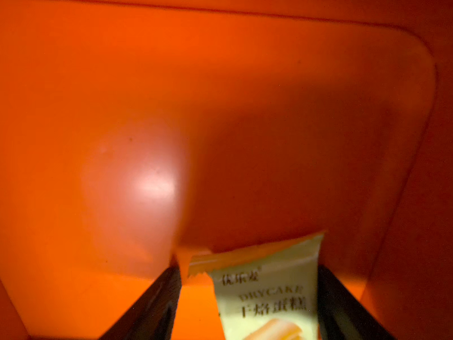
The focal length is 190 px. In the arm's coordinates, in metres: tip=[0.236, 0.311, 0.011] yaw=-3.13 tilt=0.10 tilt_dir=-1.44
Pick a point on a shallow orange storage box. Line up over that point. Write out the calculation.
Shallow orange storage box: pixel (177, 128)
Where the gripper would land: (245, 277)
Gap right in the picture ≈ -0.025 m
Gap up in the picture ≈ 0.069 m
Picture right, in the arm's axes = (cos(yaw), sin(yaw)) = (cos(-3.13), sin(-3.13)) = (-1.000, -0.012)
Picture up, in the arm's axes = (-sin(yaw), cos(yaw)) = (0.012, -1.000)
Move = gap right · picture right + gap up · picture up = -0.025 · (-1.000, -0.012) + 0.069 · (0.012, -1.000) = (0.026, -0.069) m
Goal = tip + move = (0.236, 0.311) + (0.026, -0.069) = (0.262, 0.242) m
Length of the move = √(0.026² + (-0.069)²) = 0.074 m
Lined up to begin with (within 0.02 m)? 0.074 ≥ 0.02, so no
